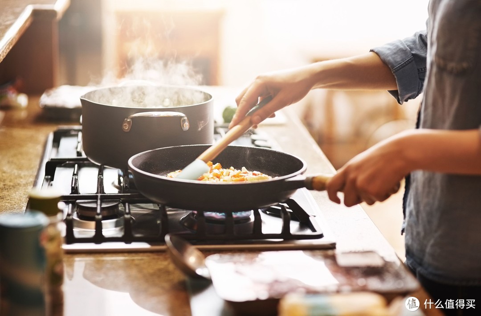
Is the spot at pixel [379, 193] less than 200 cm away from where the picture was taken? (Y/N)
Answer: Y
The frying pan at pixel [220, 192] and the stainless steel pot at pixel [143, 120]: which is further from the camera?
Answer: the stainless steel pot
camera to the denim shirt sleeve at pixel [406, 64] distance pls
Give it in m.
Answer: roughly 1.404 m
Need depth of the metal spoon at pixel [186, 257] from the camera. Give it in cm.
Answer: roughly 112.5 cm
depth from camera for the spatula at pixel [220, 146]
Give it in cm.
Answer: roughly 134.6 cm
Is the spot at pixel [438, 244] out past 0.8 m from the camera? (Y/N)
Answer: Y
